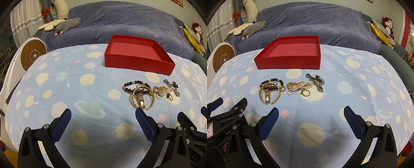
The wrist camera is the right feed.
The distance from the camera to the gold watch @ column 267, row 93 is 18.1 cm.
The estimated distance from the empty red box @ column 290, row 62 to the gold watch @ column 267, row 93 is 12.0 cm.
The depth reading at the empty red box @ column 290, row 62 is 24.0 cm.
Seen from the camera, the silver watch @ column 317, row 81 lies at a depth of 22.4 cm.
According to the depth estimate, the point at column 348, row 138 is 12.1 cm from the camera.
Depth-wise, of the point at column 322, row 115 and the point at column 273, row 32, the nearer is the point at column 322, row 115.
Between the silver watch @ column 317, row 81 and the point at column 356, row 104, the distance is 12.4 cm.
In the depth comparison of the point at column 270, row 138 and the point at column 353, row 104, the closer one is the point at column 270, row 138.
